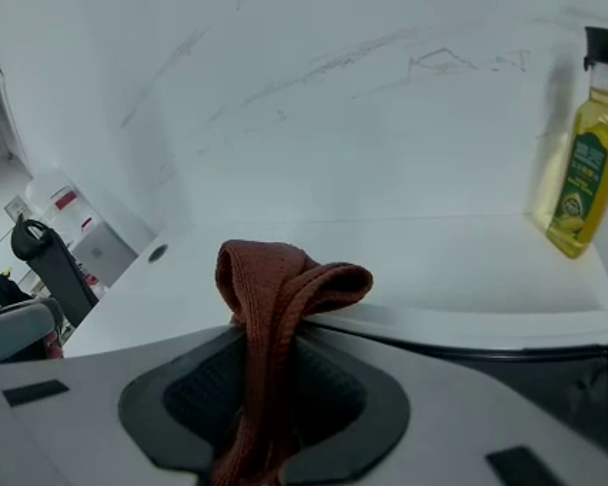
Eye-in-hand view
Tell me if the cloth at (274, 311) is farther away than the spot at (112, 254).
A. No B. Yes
A.
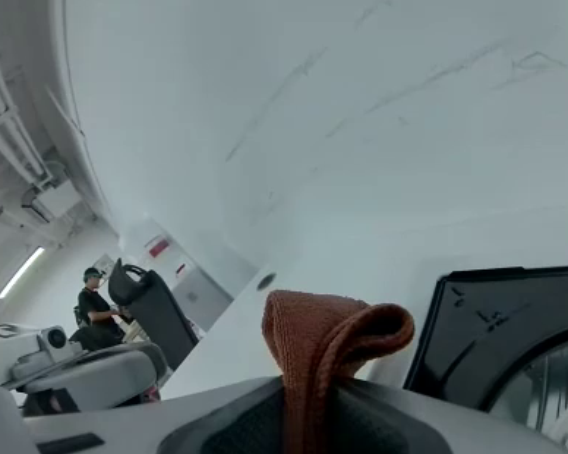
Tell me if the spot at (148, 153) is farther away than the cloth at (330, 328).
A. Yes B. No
A.
